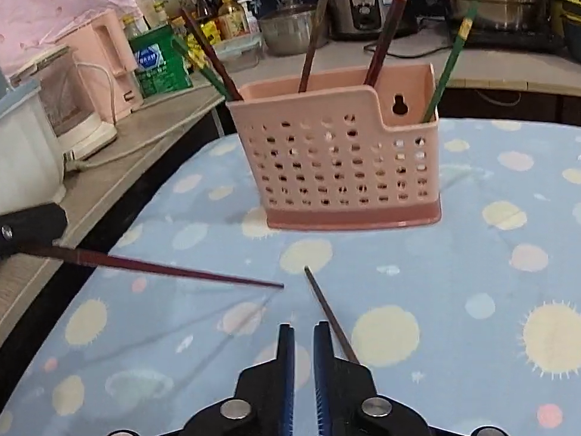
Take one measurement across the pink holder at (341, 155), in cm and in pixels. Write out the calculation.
True size ≈ 15.9 cm
Opposite edges: (329, 72), (342, 229)
Size in the image = sqrt((342 - 329)^2 + (229 - 72)^2) = 158 px
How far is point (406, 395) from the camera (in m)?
0.234
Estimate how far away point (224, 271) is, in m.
0.371
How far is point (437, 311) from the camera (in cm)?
27.7
